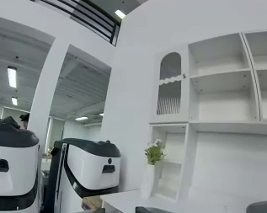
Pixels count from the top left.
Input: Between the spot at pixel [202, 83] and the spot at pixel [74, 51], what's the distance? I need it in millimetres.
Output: It comes to 1755 millimetres.
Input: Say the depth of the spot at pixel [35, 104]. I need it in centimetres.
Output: The depth is 123.4 centimetres.
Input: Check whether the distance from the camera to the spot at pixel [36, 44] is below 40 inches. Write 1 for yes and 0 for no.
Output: 0
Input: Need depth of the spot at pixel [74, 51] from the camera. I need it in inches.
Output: It's roughly 72.0 inches from the lens.
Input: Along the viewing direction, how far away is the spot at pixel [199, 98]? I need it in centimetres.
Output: That's 101.0 centimetres.
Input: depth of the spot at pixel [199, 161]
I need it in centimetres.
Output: 83.1 centimetres or so.
